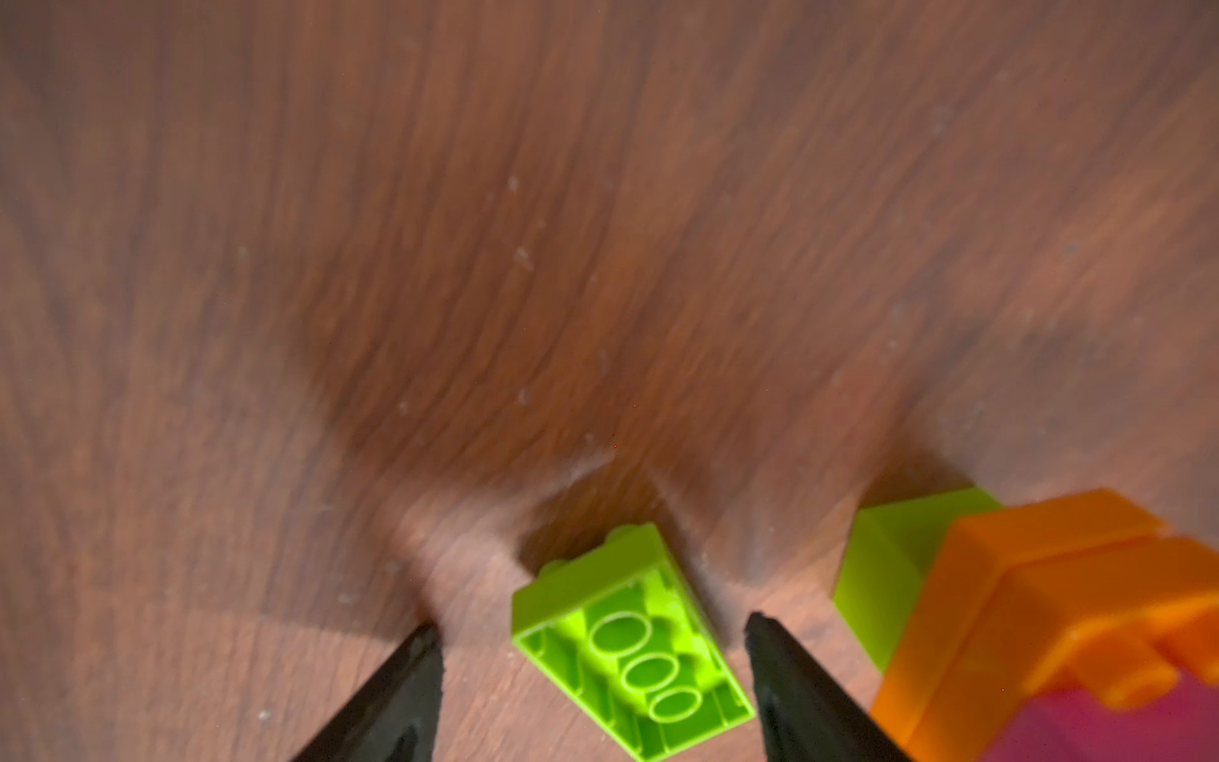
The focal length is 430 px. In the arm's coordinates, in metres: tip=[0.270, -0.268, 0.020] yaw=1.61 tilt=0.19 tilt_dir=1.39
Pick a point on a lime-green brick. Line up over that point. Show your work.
Lime-green brick: pixel (633, 653)
Where the gripper would land: (601, 634)
Offset right in the image ≈ 0.007 m
Offset up in the image ≈ -0.001 m
Image right, in the arm's axes = (cos(yaw), sin(yaw)) = (cos(1.61), sin(1.61)) = (-0.039, 0.999)
Image up, in the arm's axes = (-sin(yaw), cos(yaw)) = (-0.999, -0.039)
Move = offset right * image right + offset up * image up = 0.007 * (-0.039, 0.999) + (-0.001) * (-0.999, -0.039) = (0.001, 0.007) m
Target = tip + move = (0.270, -0.268) + (0.001, 0.007) = (0.271, -0.261) m
Distance to move = sqrt(0.001^2 + 0.007^2) = 0.007 m
Already lined up (within 0.02 m)? 0.007 < 0.02, so yes
